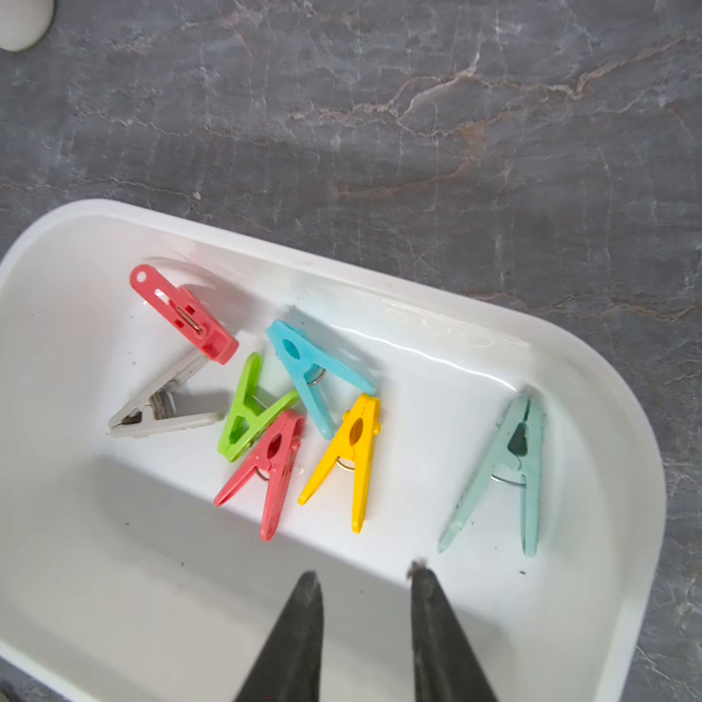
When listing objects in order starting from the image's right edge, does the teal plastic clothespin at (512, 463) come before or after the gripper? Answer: Before.
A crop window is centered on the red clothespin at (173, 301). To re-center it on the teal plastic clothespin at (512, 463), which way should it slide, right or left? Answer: Right.
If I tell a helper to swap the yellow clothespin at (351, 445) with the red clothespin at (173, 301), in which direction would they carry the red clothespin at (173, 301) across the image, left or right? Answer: Right.
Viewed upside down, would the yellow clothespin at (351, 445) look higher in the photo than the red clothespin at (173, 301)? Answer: Yes.
